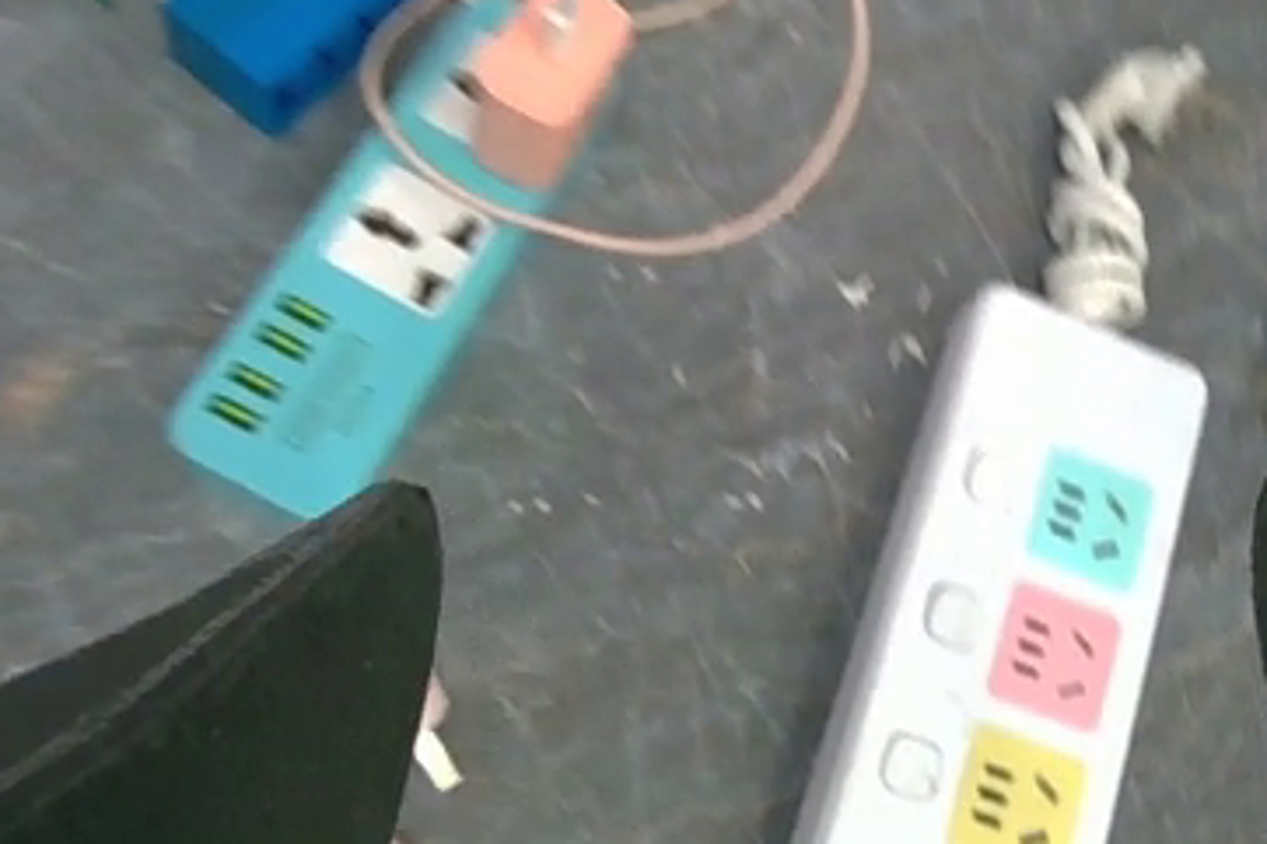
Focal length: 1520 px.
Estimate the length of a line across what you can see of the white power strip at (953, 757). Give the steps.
True span ≈ 8.1 cm
Edges: (833, 720), (1114, 807)
Span in the image = √((1114 - 833)² + (807 - 720)²) = 294 px
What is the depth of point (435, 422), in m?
0.421
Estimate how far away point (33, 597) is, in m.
0.375
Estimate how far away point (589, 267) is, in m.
0.451
